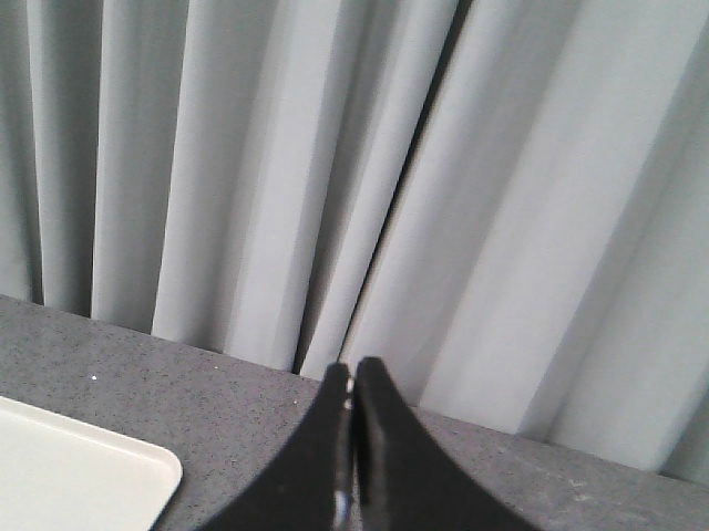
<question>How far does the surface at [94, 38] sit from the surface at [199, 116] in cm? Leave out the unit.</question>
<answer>16.3</answer>
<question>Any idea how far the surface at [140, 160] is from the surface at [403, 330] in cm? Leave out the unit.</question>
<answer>37.8</answer>
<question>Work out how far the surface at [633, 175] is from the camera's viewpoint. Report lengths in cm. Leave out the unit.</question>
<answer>54.3</answer>
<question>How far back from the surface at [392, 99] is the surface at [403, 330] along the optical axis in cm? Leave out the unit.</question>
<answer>11.3</answer>
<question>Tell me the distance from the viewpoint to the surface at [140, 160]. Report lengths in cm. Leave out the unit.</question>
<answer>65.8</answer>
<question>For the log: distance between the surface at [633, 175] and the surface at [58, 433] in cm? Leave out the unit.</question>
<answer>61.0</answer>
